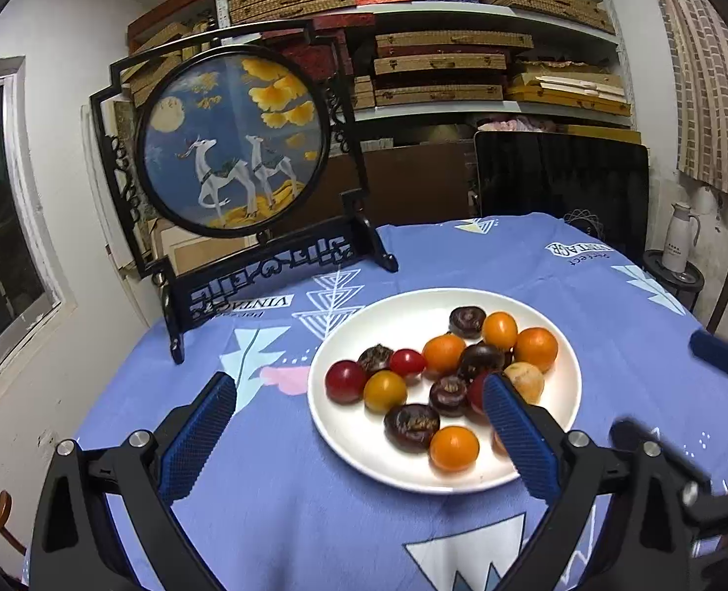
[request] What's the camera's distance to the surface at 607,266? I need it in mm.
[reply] Maybe 385 millimetres.
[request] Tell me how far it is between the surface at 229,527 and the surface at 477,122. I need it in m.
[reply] Estimated: 1.426 metres.
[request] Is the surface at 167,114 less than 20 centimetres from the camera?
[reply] no
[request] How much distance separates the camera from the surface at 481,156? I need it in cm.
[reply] The surface at 481,156 sits about 99.8 centimetres away.
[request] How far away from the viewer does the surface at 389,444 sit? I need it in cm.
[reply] Depth: 22.9 centimetres.
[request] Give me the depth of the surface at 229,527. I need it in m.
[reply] Depth: 0.174 metres.
